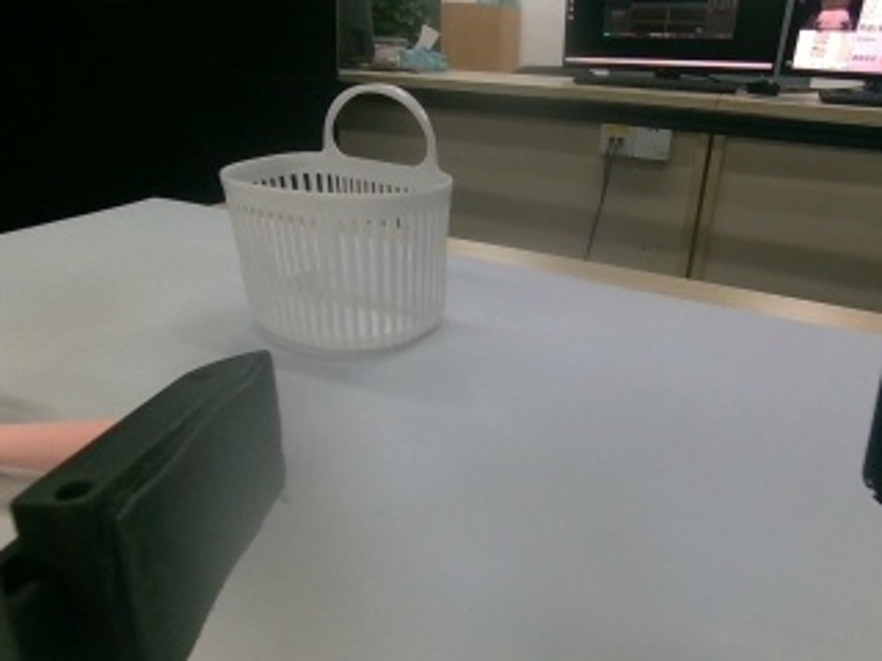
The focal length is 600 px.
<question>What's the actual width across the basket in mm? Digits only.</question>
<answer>124</answer>
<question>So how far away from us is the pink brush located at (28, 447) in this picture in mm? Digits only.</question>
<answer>222</answer>
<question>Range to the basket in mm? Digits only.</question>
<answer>307</answer>
